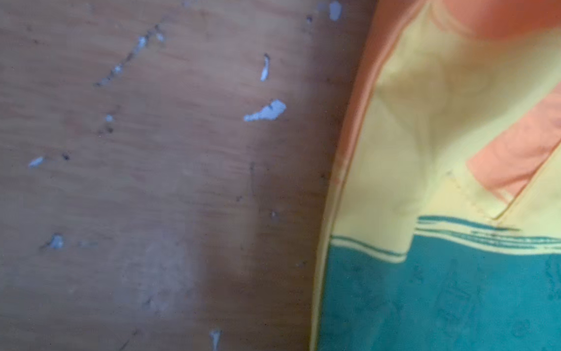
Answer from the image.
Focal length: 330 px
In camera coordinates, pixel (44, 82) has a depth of 9 cm.
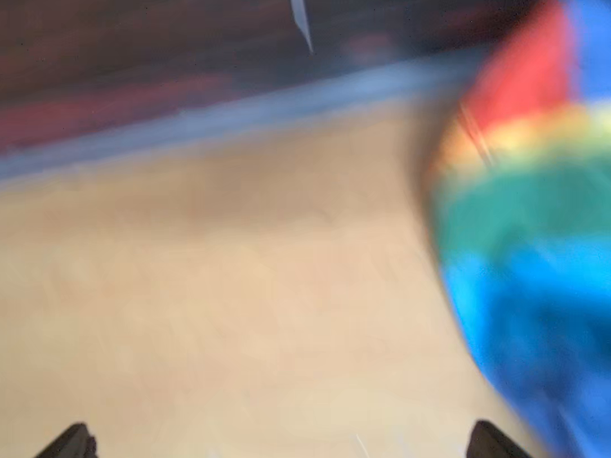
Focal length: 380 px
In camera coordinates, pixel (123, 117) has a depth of 25 cm.
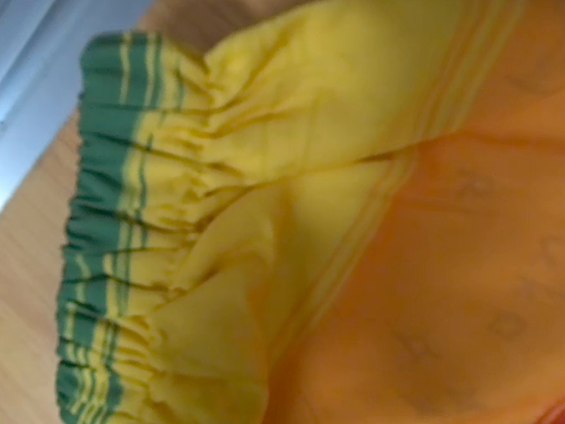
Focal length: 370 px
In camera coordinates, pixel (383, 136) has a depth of 9 cm.
